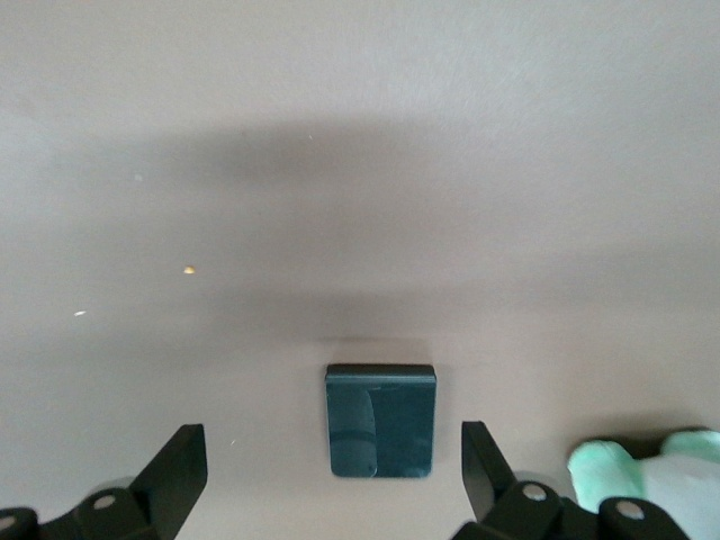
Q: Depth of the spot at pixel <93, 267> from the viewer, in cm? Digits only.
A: 27.9
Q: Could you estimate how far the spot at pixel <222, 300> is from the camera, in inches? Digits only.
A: 11.1
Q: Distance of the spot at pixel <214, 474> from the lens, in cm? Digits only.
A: 33.2
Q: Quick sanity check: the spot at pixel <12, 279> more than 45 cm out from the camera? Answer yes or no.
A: no
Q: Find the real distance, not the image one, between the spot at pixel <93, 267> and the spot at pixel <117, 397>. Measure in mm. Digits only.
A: 100
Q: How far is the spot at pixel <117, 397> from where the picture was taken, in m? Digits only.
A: 0.312
